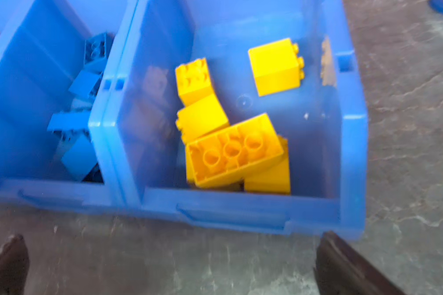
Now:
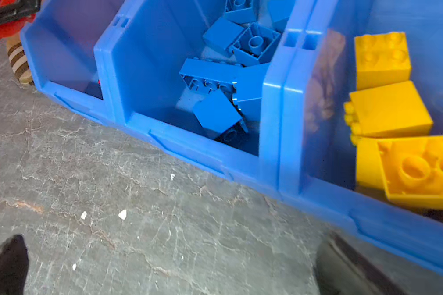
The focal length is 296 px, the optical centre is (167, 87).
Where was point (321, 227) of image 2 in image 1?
[177, 227]
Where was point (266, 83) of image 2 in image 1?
[90, 124]
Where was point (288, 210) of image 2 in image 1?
[154, 223]
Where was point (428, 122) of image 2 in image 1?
[226, 121]
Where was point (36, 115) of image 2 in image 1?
out of view
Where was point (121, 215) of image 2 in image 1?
hidden
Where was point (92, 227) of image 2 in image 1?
out of view
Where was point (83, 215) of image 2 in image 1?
out of view
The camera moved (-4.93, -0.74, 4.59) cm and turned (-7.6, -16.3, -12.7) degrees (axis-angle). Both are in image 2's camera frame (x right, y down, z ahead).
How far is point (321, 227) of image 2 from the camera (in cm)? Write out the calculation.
Match in image 1: (177, 227)
Lens distortion: small, but non-square pixels can throw off triangulation
Depth by eye ≈ 21.2 cm
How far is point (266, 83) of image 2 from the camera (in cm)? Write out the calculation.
Match in image 1: (90, 124)
Lens distortion: small
Corrected for the turn = (90, 124) rotated by (7.6, 16.3, 12.7) degrees = (174, 76)
Disparity in x = 174 − 266 = -92 px
Pixels from centre = 174 − 167 = 7 px
Depth = (focal length × move right − pixels from centre × move ahead) ÷ disparity = (296 × (-4.93) − 7 × 4.59) ÷ (-92) = (-1459.28 − 32.13) ÷ (-92) = -1491.41 ÷ (-92) = 16.2 cm
